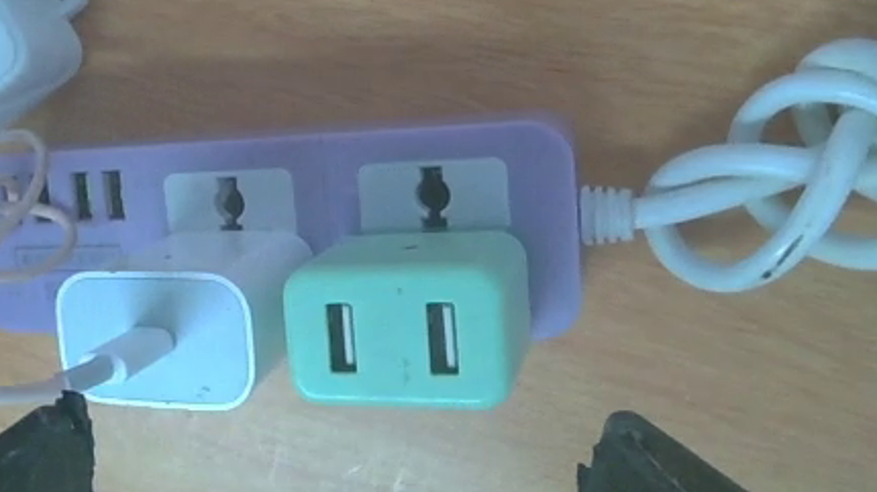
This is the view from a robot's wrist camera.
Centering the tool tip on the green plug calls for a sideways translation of 1.2cm to the right.
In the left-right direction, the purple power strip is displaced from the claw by 0.4cm to the left.
